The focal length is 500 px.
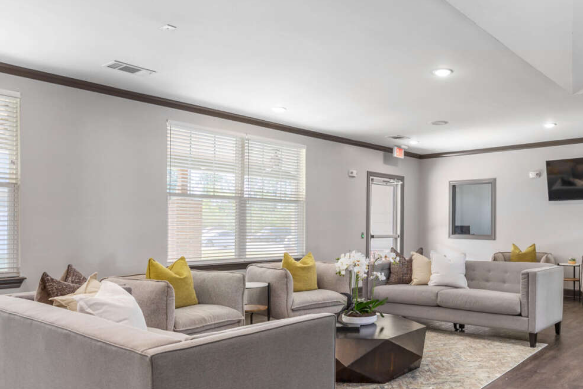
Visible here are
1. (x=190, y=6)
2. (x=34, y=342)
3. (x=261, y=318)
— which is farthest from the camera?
(x=261, y=318)

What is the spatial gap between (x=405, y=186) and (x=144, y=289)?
6.04 metres

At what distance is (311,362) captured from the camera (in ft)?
6.87

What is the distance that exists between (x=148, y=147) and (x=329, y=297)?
8.20 ft

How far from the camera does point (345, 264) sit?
394 centimetres

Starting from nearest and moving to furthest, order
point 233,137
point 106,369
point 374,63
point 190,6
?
1. point 106,369
2. point 190,6
3. point 374,63
4. point 233,137

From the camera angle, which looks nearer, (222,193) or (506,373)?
(506,373)

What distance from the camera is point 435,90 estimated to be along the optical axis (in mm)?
4972

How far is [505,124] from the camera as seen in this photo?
252 inches

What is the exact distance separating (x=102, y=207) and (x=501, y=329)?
4.22 m

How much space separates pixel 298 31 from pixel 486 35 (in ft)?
4.42

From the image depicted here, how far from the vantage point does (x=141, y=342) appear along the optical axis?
177 centimetres

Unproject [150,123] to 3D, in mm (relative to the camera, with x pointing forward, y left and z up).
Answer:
(5795, 1432, 730)

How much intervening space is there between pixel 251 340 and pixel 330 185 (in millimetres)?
5824

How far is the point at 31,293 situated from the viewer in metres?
3.41

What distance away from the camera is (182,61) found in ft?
15.0

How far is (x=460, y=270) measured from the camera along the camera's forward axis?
5.29 m

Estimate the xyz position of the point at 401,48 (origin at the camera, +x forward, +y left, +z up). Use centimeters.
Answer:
(387, -87, 113)

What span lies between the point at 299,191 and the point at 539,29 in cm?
419

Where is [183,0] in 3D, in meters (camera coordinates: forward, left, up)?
(3.37, 0.62, 1.18)

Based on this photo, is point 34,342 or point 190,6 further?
point 190,6

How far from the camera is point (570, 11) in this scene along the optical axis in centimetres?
365
